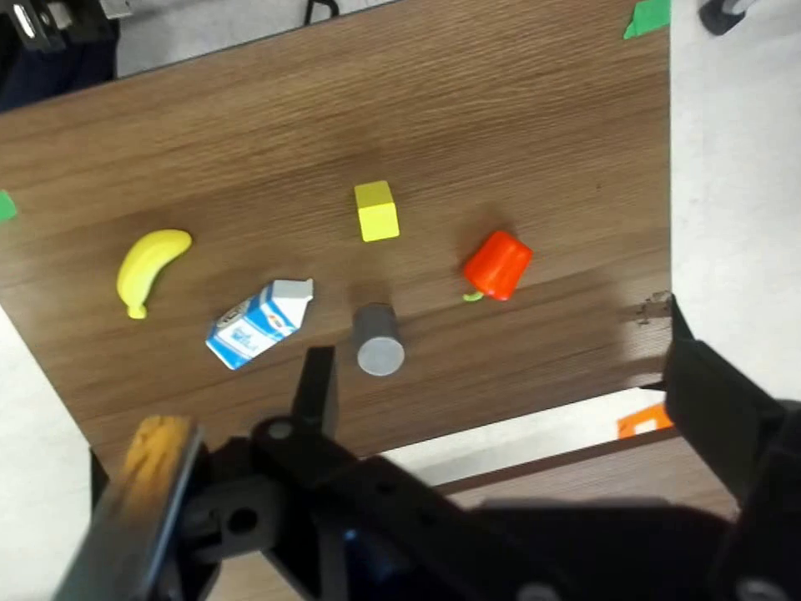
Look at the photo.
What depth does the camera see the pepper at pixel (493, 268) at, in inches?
22.0in, roughly.
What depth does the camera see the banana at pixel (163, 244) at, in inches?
20.7in, roughly.
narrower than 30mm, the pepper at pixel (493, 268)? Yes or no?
no
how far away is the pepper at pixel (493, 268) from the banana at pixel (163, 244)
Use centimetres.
They're about 29.1cm apart.
